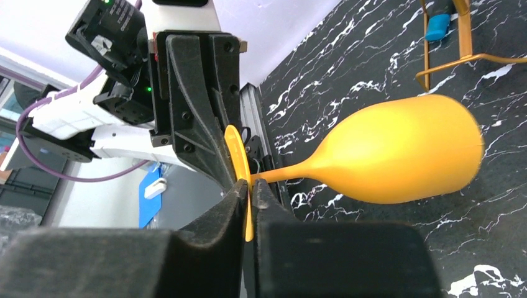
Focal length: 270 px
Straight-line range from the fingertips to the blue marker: 41.6 cm.
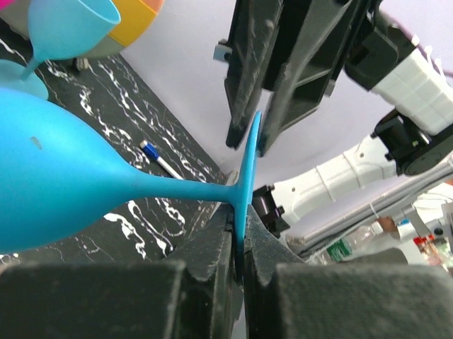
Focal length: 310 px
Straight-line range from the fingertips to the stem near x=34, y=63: 40.3 cm.
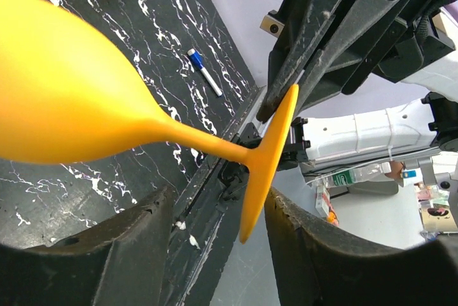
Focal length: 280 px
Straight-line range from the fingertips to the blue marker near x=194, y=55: 43.1 cm.
